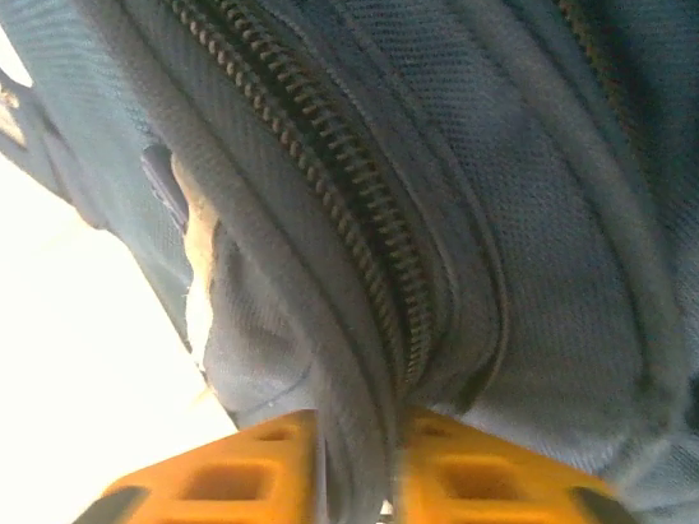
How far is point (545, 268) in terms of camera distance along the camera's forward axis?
93mm

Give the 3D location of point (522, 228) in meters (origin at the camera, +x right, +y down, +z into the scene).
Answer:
(0.031, -0.006, 0.090)

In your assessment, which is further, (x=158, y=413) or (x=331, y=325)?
(x=158, y=413)

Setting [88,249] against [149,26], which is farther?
[88,249]

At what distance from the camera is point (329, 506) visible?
82 millimetres

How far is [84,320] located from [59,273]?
2.81 inches

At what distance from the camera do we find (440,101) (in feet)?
0.274

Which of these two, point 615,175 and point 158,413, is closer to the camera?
point 615,175

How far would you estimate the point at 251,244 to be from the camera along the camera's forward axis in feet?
0.239

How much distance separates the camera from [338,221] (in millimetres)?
76

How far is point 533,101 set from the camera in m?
0.082

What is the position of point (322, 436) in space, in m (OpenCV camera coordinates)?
(-0.004, 0.027, 0.078)

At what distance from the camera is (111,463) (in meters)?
0.671

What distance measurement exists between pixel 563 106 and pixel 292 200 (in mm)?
47

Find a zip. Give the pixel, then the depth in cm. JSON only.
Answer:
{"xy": [333, 188], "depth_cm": 7.5}

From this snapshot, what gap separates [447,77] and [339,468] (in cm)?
6.5

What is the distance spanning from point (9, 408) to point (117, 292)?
187mm

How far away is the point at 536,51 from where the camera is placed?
3.09 inches
